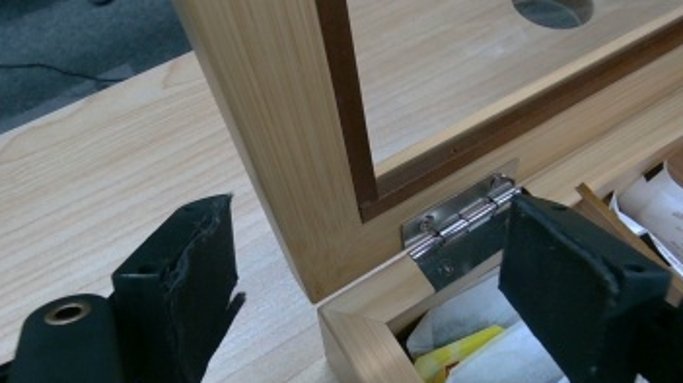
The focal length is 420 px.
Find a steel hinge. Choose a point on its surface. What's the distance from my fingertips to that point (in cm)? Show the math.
Where the fingertips would meet: pixel (378, 241), depth ~ 11.2 cm
Steel hinge: pixel (454, 236), depth ~ 11.1 cm
Forward = object depth - fingertip depth = 11.1 - 11.2 = -0.1 cm
Right of the fingertips ~ 2.0 cm
Down from the fingertips ~ -0.1 cm
Total distance = sqrt(forward**2 + right**2 + down**2) = sqrt((-0.1)**2 + 2.0**2 + (-0.1)**2) = 2.0 cm
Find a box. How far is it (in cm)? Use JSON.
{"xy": [625, 100], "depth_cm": 12.2}
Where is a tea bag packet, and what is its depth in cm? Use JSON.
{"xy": [510, 370], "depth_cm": 12.3}
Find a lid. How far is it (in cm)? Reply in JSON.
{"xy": [497, 84], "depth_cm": 23.3}
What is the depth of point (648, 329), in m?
0.064
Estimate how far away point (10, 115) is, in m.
1.066
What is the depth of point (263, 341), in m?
0.172
